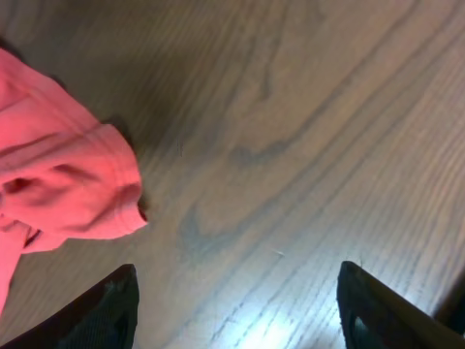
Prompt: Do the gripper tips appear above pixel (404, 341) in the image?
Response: Yes.

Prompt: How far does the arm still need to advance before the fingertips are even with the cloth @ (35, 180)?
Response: 12.8 cm from the fingertips.

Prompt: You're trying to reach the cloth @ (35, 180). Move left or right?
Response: Confirmed: left.

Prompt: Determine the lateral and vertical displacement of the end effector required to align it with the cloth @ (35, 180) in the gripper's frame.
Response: The gripper should go 14.4 cm left and 2.7 cm down.

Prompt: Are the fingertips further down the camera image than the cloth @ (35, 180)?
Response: Yes.

